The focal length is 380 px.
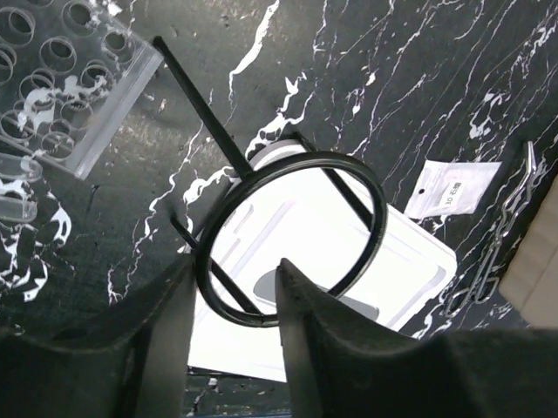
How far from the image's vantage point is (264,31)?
0.224m

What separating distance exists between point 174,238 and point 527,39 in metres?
0.316

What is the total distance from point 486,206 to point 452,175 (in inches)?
3.51

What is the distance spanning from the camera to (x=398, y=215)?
35.4cm

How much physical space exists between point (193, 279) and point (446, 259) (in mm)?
351

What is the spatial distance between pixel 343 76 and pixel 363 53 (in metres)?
0.019

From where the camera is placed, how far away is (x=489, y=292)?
1.702 ft

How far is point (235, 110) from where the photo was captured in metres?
0.241

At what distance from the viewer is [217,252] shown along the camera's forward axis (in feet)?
0.923

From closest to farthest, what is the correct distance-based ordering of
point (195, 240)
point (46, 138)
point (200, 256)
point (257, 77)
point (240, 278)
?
point (200, 256) < point (46, 138) < point (257, 77) < point (195, 240) < point (240, 278)

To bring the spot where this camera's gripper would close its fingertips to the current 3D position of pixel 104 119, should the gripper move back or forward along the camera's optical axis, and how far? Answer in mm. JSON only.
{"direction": "forward", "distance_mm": 30}

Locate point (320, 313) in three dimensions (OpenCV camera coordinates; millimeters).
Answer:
(9, 24, 86)

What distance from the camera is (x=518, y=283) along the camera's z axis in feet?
1.546

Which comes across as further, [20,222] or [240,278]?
[240,278]

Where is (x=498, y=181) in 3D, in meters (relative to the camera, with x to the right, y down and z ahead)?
(0.219, -0.027, 0.401)

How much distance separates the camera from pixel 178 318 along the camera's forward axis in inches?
3.95

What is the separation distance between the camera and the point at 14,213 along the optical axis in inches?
8.29

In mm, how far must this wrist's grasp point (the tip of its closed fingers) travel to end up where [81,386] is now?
101

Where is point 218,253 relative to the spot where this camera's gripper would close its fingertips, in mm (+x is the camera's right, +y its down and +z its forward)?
(-28, 15, 134)

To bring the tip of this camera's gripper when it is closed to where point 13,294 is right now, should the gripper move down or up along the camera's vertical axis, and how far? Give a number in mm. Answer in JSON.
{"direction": "down", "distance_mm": 39}

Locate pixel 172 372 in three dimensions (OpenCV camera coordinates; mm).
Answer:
(-27, 41, 92)

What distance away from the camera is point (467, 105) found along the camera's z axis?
328 millimetres

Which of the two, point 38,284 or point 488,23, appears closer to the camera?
point 38,284

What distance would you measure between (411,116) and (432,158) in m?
0.054

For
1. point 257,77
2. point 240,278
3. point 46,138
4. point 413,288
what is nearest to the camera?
point 46,138

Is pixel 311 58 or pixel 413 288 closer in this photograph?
pixel 311 58

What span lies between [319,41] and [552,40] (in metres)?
0.218
